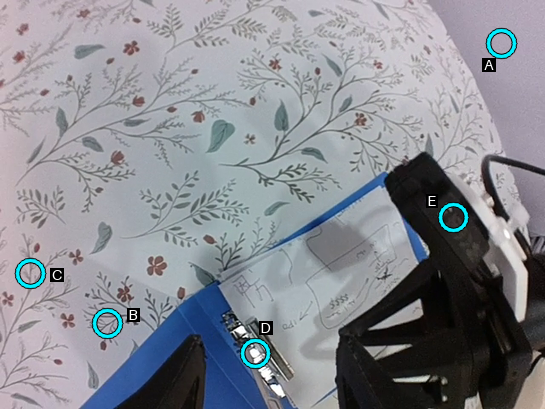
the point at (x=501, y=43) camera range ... 34 centimetres
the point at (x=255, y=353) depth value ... 22 centimetres
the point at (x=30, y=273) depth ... 18 centimetres
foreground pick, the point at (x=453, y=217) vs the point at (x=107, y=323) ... the point at (x=453, y=217)
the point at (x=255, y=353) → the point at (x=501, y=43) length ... 59 centimetres
